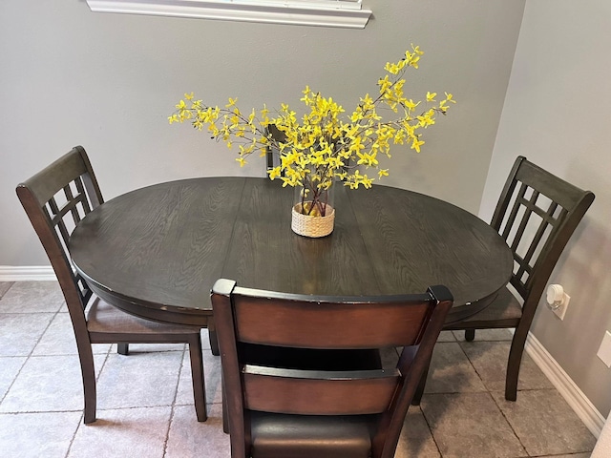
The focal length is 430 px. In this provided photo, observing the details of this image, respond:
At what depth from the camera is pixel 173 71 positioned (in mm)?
2125

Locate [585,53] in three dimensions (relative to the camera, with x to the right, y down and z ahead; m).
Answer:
(1.14, -0.71, 1.77)

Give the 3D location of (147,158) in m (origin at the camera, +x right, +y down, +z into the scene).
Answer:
(-0.83, -0.37, 2.29)

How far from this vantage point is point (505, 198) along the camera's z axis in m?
1.82

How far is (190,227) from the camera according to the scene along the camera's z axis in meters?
1.48

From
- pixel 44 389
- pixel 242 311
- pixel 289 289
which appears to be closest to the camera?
pixel 242 311

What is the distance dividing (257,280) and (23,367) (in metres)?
1.35

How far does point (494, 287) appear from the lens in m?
1.22

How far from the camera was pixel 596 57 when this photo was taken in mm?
1716

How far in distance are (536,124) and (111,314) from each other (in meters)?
2.03

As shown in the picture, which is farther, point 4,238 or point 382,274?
point 4,238

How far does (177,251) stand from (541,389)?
5.50ft

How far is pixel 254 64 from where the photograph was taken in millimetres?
2148

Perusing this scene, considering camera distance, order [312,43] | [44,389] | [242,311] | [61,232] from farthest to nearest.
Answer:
1. [312,43]
2. [44,389]
3. [61,232]
4. [242,311]

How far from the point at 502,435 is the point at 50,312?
2.17 meters

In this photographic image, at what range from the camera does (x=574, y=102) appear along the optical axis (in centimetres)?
183

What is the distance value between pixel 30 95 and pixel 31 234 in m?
0.75

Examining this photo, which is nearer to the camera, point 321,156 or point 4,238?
point 321,156

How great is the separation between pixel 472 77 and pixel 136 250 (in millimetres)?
1898

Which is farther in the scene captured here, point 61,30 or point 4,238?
point 4,238

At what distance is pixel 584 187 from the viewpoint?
5.85 feet

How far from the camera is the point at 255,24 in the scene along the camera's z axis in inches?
81.7

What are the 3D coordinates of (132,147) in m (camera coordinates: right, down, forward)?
(-0.90, -0.43, 2.26)
